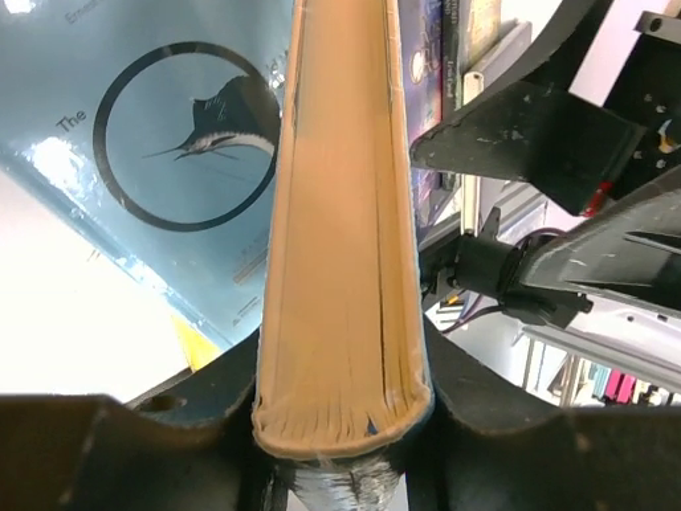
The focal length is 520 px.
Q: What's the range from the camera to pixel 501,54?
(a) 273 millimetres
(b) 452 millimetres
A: (b) 452 millimetres
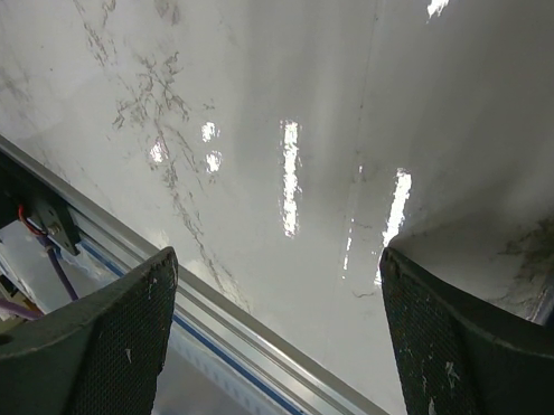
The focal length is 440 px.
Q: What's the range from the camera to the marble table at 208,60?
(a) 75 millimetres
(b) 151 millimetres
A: (b) 151 millimetres
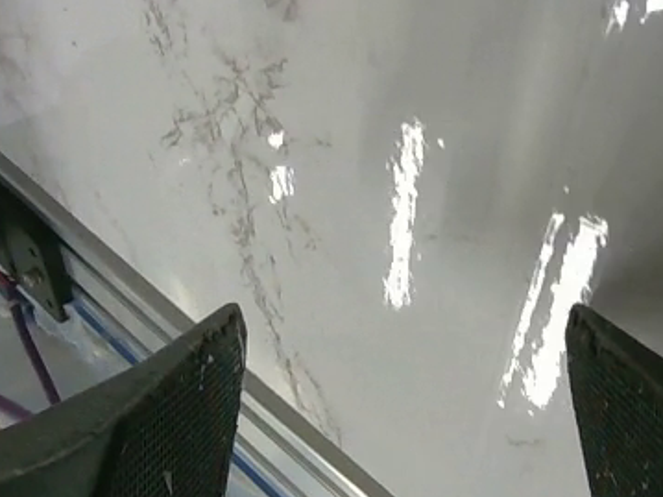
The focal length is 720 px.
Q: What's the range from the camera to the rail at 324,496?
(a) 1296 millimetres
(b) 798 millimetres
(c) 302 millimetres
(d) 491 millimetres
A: (c) 302 millimetres
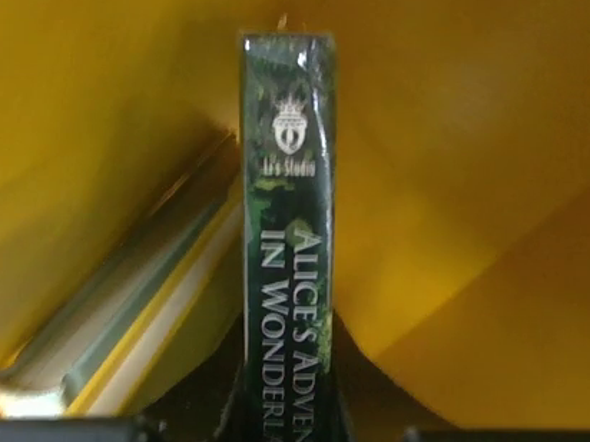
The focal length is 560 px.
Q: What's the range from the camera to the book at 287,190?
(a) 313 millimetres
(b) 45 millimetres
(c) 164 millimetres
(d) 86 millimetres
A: (d) 86 millimetres
